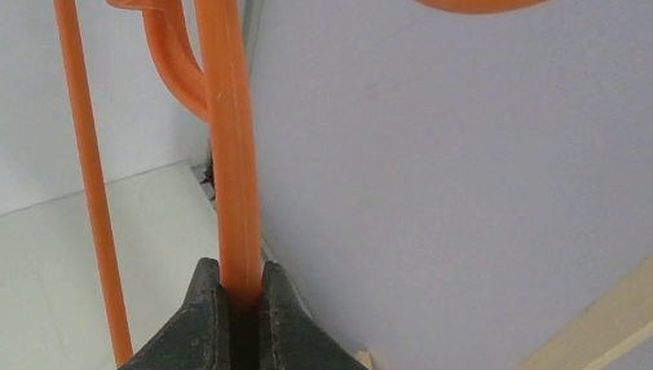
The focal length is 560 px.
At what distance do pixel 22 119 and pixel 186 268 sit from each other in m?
0.240

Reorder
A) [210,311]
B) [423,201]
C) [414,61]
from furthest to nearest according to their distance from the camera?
[423,201]
[414,61]
[210,311]

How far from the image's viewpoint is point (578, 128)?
1.066 ft

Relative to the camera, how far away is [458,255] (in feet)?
1.418

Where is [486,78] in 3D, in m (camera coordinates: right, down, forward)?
(0.098, -0.066, 0.367)

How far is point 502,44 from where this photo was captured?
1.150ft

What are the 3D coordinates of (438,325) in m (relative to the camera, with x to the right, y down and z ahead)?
(0.092, 0.117, 0.476)

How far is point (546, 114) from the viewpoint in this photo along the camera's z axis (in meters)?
0.340

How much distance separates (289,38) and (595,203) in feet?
1.071

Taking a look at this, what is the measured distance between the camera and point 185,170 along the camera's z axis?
0.723 metres

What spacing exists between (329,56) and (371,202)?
0.134 metres

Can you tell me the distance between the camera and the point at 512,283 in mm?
397

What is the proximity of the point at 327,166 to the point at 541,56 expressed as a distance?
0.257 metres

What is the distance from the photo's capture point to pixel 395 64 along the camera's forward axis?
43.2 cm

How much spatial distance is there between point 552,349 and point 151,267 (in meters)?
0.422

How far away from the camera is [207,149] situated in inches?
29.38

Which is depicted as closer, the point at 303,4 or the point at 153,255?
the point at 303,4

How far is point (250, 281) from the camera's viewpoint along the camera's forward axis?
11.0 cm

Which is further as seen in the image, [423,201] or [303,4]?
[303,4]

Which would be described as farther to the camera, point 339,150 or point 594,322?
point 339,150

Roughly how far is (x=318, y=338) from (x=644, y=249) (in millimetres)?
275

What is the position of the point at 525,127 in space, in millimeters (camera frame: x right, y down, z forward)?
(118, -34, 353)

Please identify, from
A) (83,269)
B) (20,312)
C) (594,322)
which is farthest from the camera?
(83,269)
